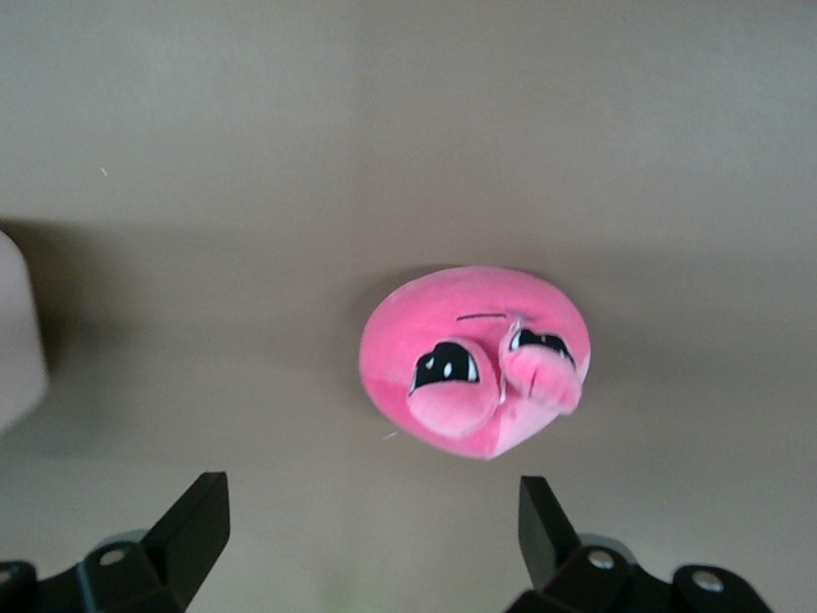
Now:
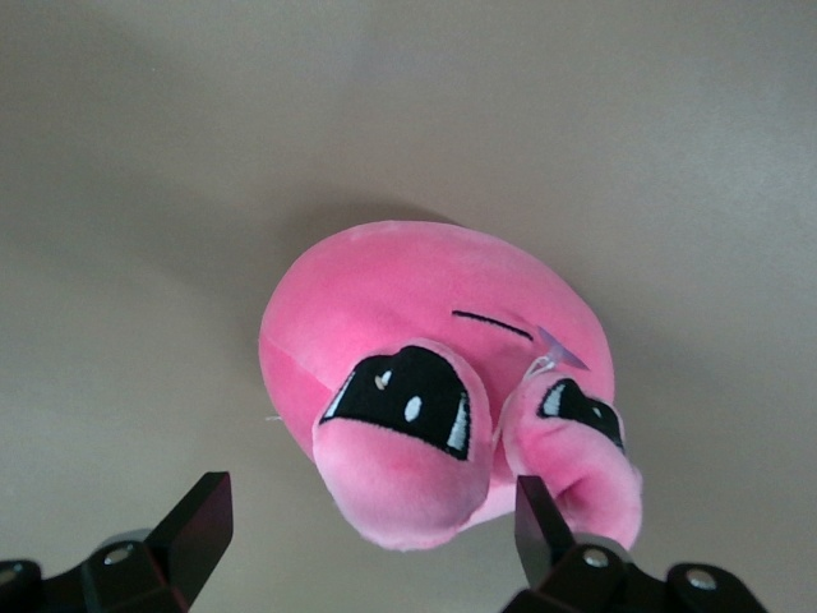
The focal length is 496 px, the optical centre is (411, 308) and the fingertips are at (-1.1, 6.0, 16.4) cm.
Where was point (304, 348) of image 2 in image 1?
[388, 370]
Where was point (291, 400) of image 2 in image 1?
[393, 401]
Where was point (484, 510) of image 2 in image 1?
[521, 417]
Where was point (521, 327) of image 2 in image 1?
[497, 312]
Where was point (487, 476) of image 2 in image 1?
[493, 387]
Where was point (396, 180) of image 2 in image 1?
[405, 255]
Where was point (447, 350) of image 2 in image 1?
[457, 338]
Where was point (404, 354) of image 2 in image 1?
[435, 348]
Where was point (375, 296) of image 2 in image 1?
[415, 327]
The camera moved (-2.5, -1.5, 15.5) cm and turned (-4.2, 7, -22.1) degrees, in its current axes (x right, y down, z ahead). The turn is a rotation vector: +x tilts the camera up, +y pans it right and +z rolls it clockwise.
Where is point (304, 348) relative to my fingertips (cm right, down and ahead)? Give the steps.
Same point in image 1: (388, 370)
Lens distortion: small
Corrected for the turn = (388, 370) rotated by (4.2, -7, 22.1) degrees = (313, 310)
Parallax in y = 310 − 348 = -38 px
Pixels from centre = 310 − 308 = 2 px
Depth = (focal length × move down − pixels from centre × move ahead) / parallax = (496 × (-1.5) − 2 × 15.5) / (-38) = (-744 − 31) / (-38) = -775 / (-38) = 20.4 cm
Right of the camera = (x − centre x) × depth / focal length = (304 − 411) × 20.4 / 496 = -4.4 cm
Down from the camera = (y − centre y) × depth / focal length = (348 − 308) × 20.4 / 496 = 1.6 cm
From the fingertips = (right, down, depth) − fingertips = (-4.4, 1.6, 20.4) − (-1.1, 6.0, 16.4) = (-3.3, -4.4, 4.0) cm
Between the fingers? no
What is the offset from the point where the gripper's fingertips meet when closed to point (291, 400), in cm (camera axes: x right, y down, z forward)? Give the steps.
Same point in image 1: (393, 401)
Lens distortion: small
Corrected for the turn = (393, 401) rotated by (4.2, -7, 22.1) degrees = (307, 341)
Parallax in y = 341 − 400 = -59 px
Pixels from centre = 341 − 308 = 33 px
Depth = (focal length × move down − pixels from centre × move ahead) / parallax = (496 × (-1.5) − 33 × 15.5) / (-59) = (-744 − 511.5) / (-59) = -1255.5 / (-59) = 21.3 cm
Right of the camera = (x − centre x) × depth / focal length = (291 − 411) × 21.3 / 496 = -5.2 cm
Down from the camera = (y − centre y) × depth / focal length = (400 − 308) × 21.3 / 496 = 4.0 cm
From the fingertips = (right, down, depth) − fingertips = (-5.2, 4.0, 21.3) − (-1.1, 6.0, 16.4) = (-4.1, -2.0, 4.9) cm
Between the fingers? no
